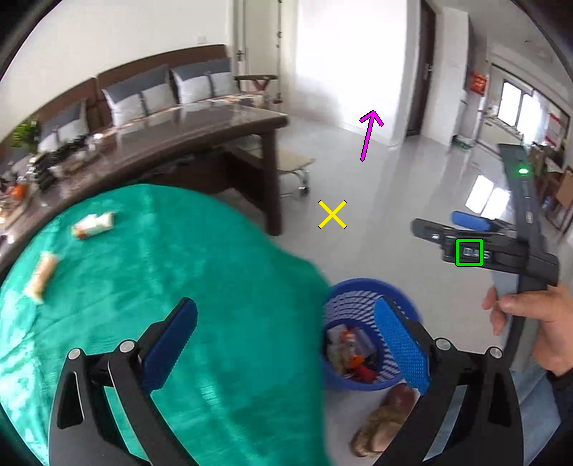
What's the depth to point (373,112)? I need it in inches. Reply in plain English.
I'd say 72.3 inches.
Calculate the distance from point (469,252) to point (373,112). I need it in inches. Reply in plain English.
I get 90.2 inches.
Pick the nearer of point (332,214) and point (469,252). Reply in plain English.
Closer: point (469,252)
